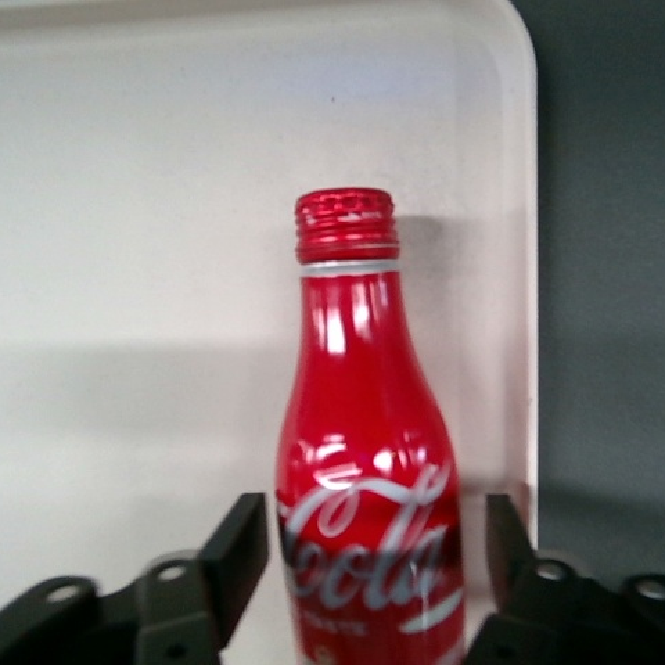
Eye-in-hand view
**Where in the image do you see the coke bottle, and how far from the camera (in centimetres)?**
(x=369, y=457), 13.5 cm

